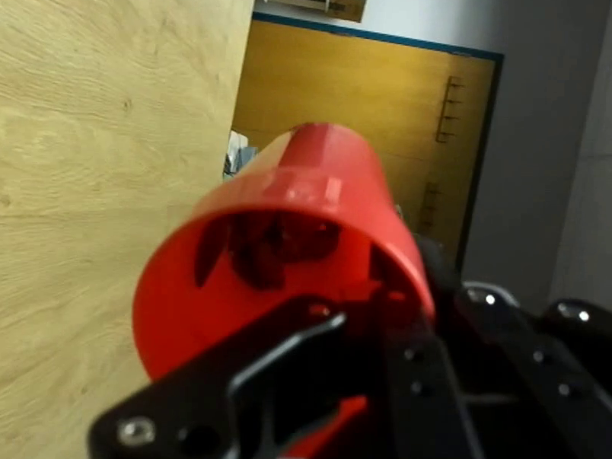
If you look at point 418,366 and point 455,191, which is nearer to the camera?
point 418,366

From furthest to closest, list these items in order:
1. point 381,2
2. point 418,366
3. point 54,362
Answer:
1. point 381,2
2. point 54,362
3. point 418,366

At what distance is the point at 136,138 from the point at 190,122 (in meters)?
0.18

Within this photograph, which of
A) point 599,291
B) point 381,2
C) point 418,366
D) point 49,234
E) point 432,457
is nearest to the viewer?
point 432,457

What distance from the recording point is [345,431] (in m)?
0.09

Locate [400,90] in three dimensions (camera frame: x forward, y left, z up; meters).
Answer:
(3.556, -0.596, 0.882)

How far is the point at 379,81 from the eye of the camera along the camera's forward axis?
11.644 feet

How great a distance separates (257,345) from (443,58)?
12.235 feet

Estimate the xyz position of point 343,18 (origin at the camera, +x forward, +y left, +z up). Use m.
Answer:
(3.333, -0.224, 1.263)

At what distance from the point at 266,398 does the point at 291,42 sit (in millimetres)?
3625

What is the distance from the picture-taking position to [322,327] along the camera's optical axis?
11.5 cm

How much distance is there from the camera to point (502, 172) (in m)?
3.60

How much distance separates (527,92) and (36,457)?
145.80 inches

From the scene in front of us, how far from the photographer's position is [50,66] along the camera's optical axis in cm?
34.5

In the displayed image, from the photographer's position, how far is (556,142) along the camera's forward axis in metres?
3.60

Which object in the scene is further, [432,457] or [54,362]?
[54,362]

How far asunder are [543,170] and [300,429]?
382.9 centimetres

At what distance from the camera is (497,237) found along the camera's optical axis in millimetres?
3623

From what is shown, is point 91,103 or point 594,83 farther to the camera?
point 594,83

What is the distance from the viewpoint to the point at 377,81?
354.8 cm

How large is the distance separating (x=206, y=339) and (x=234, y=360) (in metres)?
0.06

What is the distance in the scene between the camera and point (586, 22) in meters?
3.57

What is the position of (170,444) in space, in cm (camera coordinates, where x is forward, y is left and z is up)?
(8.3, 2.0, -3.2)
